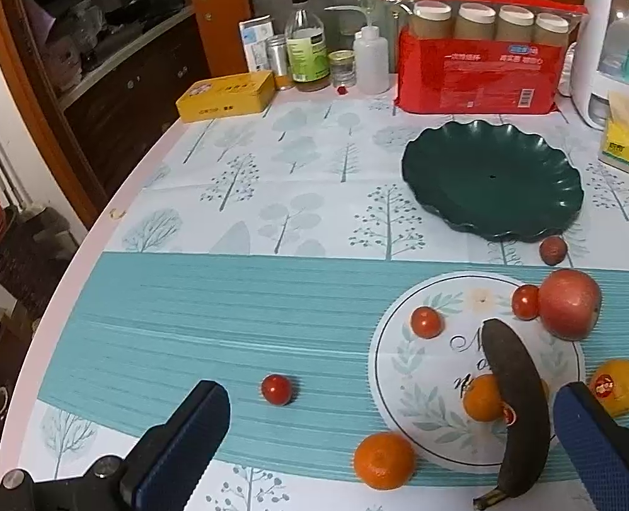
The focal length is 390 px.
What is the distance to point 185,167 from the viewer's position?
60.4cm

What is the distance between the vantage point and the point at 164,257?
472 millimetres

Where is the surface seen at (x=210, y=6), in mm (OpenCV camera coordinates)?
(-249, -534, 697)

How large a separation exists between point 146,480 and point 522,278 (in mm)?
386

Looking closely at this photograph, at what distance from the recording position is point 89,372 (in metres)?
0.38

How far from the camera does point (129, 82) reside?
1447 millimetres

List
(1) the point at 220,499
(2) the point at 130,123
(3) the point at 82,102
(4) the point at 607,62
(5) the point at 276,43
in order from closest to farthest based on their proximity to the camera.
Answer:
(1) the point at 220,499, (4) the point at 607,62, (5) the point at 276,43, (3) the point at 82,102, (2) the point at 130,123

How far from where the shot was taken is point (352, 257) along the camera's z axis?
0.42 m

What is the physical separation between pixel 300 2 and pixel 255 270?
501 millimetres

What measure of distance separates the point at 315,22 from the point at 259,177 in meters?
0.34

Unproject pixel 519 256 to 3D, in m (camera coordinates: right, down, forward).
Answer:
(0.221, -0.001, 0.381)

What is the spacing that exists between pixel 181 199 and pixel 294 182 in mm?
171

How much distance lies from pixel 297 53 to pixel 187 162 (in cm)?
28.2

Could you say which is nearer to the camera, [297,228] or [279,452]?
[279,452]

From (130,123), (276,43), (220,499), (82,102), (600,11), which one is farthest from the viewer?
(130,123)

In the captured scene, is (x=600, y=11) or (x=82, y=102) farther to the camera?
(x=82, y=102)

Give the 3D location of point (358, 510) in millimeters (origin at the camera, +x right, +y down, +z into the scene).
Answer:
(26, 195, 250)

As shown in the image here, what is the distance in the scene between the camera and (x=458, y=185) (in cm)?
46.3

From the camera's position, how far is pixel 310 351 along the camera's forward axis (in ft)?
1.15

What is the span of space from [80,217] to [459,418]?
1.45 m

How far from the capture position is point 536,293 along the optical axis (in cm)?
31.4

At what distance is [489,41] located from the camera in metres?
0.47
